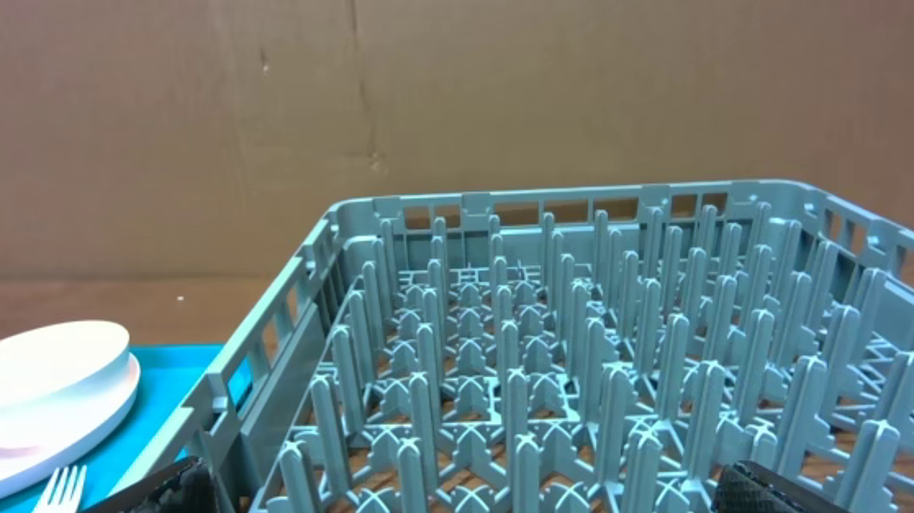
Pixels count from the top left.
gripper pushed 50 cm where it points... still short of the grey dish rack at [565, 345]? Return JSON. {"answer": false}
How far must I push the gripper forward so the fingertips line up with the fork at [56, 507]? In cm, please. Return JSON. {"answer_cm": 16.2}
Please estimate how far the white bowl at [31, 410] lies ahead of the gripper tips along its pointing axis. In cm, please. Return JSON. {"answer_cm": 21.0}
